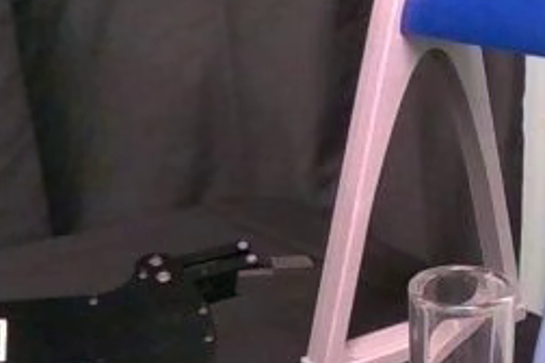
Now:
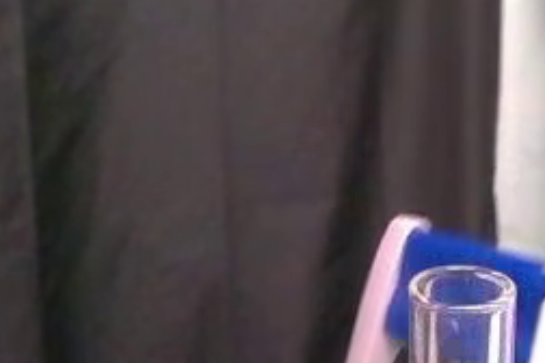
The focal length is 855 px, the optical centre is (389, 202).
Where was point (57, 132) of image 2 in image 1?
out of view
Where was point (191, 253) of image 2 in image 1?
[185, 15]
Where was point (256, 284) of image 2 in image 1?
[260, 50]
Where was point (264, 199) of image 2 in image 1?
out of view
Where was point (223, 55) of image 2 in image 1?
out of view
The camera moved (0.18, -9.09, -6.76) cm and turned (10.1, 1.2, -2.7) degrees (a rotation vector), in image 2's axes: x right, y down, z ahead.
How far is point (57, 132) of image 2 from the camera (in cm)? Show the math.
In image 1: out of view, so can't triangulate
Estimated depth ~ 74.9 cm
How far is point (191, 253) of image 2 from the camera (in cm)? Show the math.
In image 1: (185, 15)
Lens distortion: small
Corrected for the turn = (185, 15) rotated by (-10.1, -1.2, 2.7) degrees = (176, 158)
Shift in y = 158 - 253 = -95 px
Pixels from centre = 158 - 202 = -44 px
Depth = (focal length * move down - pixels from centre * move ahead) / shift = (855 * (-9.09) - (-44) * (-6.76)) / (-95) = (-7771.95 - 297.44) / (-95) = -8069.39 / (-95) = 84.9 cm
